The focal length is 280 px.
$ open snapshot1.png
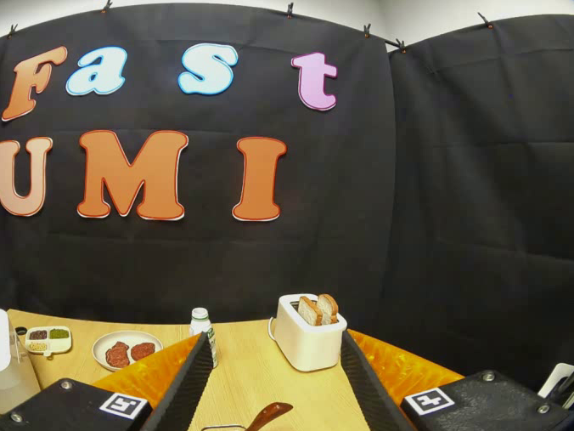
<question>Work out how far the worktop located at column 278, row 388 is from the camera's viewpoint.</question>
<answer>50.2 cm</answer>
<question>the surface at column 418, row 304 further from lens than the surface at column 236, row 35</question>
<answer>yes</answer>
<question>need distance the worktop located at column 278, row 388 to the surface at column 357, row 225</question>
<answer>74.5 cm</answer>
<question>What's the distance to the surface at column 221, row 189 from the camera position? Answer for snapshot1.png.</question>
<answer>86.3 cm</answer>
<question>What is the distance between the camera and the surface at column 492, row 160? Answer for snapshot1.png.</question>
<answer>69.8 cm</answer>
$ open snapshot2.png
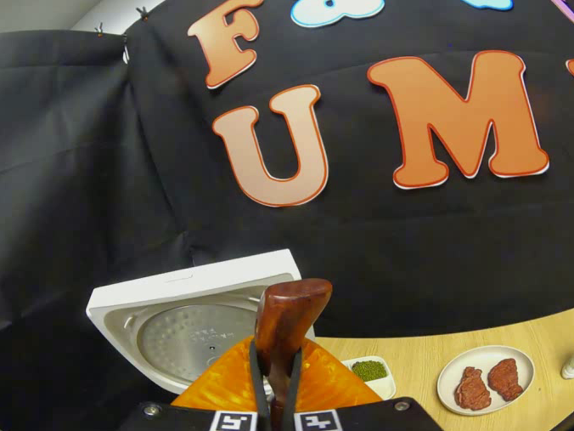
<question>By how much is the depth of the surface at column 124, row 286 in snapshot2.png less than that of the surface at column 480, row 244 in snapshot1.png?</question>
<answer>51.0 cm</answer>
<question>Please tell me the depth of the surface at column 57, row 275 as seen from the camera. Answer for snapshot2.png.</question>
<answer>48.3 cm</answer>
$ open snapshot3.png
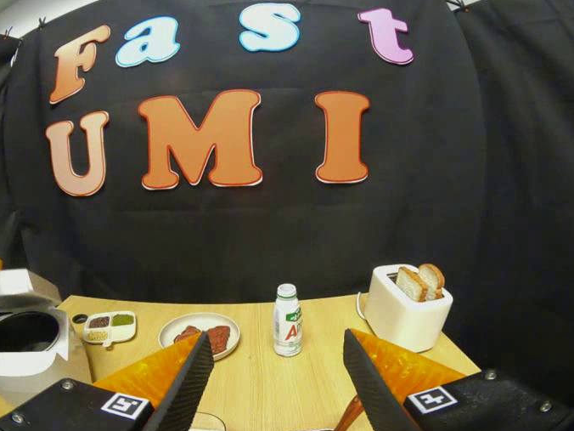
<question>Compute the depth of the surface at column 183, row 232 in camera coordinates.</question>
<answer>80.1 cm</answer>
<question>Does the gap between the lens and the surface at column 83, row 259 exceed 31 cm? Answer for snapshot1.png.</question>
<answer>yes</answer>
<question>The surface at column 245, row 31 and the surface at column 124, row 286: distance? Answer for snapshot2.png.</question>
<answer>72.8 cm</answer>
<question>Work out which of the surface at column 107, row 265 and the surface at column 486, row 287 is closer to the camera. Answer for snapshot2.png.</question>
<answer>the surface at column 486, row 287</answer>
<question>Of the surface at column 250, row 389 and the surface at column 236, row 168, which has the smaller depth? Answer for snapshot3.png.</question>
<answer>the surface at column 250, row 389</answer>
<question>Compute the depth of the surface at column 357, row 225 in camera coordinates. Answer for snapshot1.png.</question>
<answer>105.9 cm</answer>
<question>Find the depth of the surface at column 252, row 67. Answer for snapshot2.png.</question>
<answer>60.2 cm</answer>
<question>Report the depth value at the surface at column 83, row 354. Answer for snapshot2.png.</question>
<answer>47.8 cm</answer>
